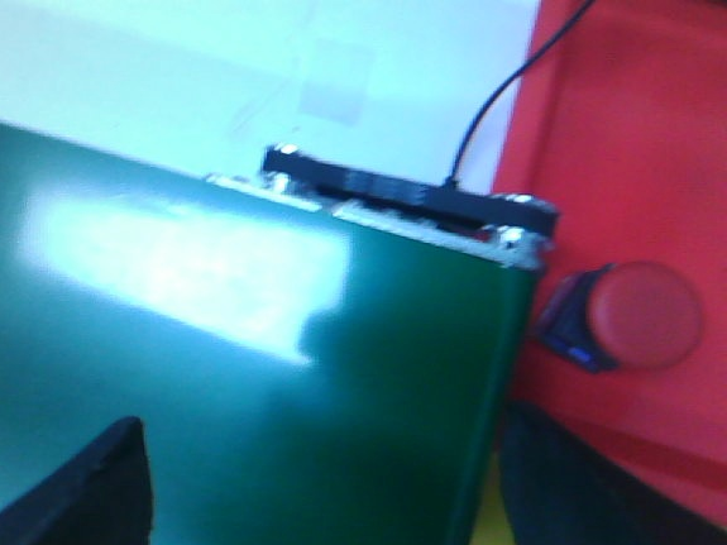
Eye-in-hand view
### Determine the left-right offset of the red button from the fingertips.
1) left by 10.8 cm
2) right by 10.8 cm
2

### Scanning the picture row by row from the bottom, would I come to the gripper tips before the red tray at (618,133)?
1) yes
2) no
1

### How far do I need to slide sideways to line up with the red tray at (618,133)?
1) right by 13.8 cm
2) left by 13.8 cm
1

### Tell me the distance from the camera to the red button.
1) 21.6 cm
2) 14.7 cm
1

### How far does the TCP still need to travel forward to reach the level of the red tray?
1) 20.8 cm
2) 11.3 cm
1

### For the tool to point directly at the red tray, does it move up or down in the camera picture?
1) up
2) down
1

